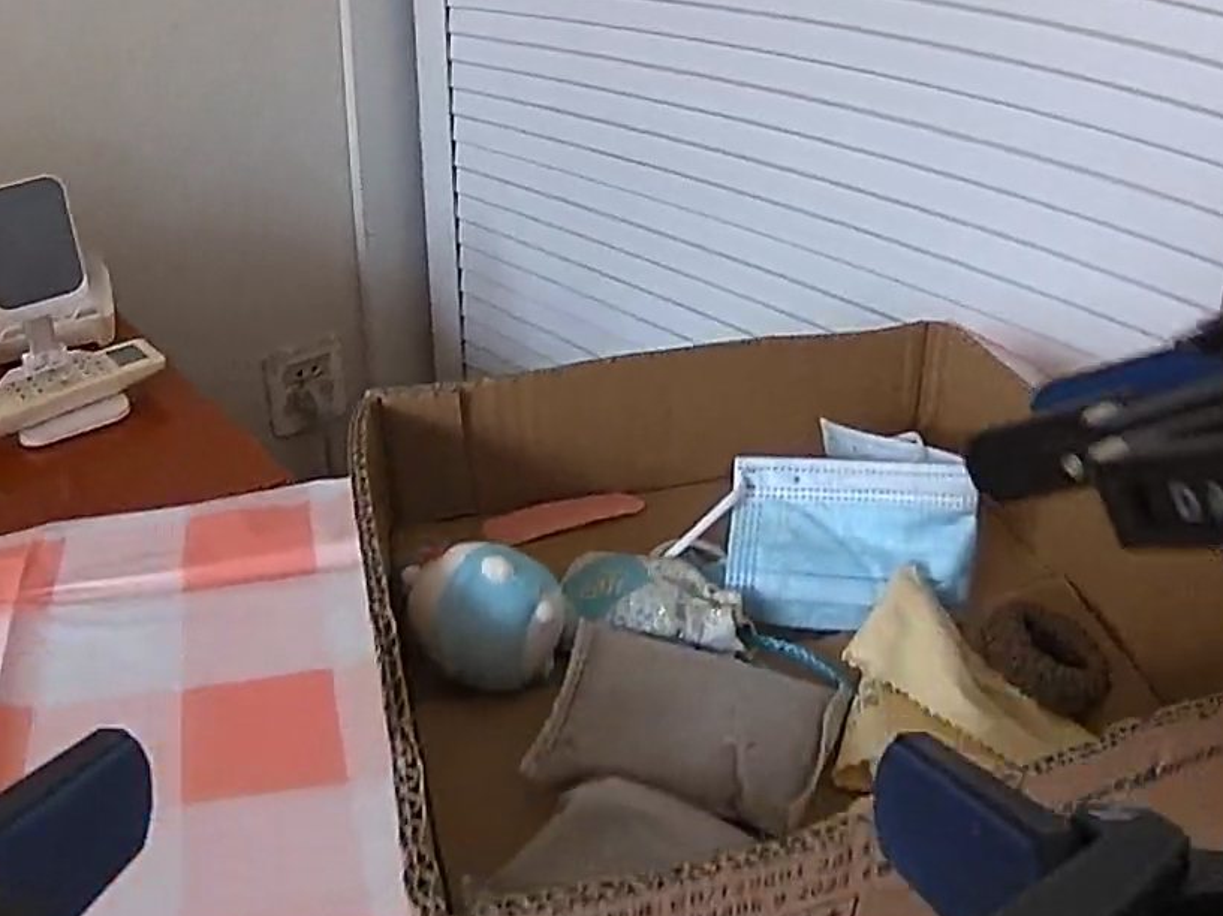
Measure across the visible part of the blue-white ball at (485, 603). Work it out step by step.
Physical size ≈ 4.4 cm
Opposite edges: (459, 683), (505, 547)
Apparent size = sqrt((505 - 459)^2 + (683 - 547)^2) = 144 px
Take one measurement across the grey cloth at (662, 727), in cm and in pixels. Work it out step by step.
Physical size ≈ 8.0 cm
Opposite edges: (556, 700), (820, 767)
Apparent size = sqrt((820 - 556)^2 + (767 - 700)^2) = 272 px
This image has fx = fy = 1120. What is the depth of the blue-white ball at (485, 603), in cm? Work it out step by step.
Depth = focal length * physical size / apparent size = 1120 * 4.4 / 144 = 34.2 cm
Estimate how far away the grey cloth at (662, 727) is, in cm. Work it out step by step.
Depth = focal length * physical size / apparent size = 1120 * 8.0 / 272 = 32.9 cm
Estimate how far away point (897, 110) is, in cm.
60.9
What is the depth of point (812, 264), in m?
0.710
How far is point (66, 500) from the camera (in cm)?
60.0
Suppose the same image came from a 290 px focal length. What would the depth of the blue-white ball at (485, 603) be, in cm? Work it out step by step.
Depth = focal length * physical size / apparent size = 290 * 4.4 / 144 = 8.9 cm
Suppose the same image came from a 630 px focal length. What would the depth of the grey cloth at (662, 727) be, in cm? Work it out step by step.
Depth = focal length * physical size / apparent size = 630 * 8.0 / 272 = 18.5 cm
